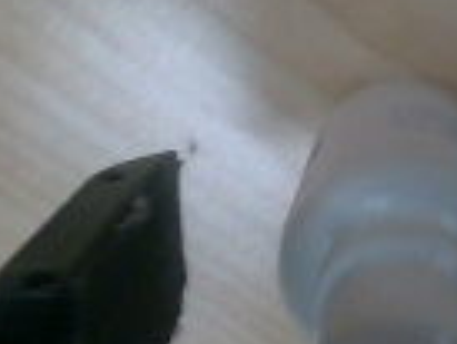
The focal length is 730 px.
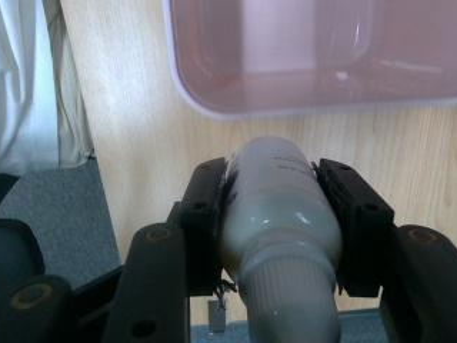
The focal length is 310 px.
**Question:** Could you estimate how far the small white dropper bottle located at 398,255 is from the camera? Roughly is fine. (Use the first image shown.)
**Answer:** About 8 cm from the camera.

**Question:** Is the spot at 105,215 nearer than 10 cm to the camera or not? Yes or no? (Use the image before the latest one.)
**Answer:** yes

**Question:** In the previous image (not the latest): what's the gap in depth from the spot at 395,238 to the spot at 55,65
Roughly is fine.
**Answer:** Something like 6 cm.

